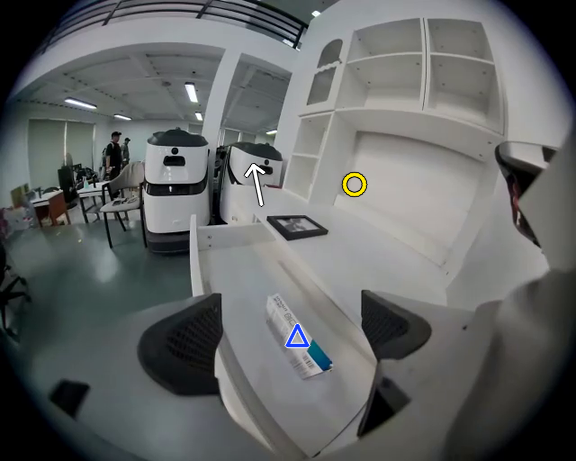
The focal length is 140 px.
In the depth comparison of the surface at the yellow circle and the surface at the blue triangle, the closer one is the surface at the blue triangle.
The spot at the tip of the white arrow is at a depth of 45 in.
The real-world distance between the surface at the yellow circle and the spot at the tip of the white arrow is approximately 34 in.
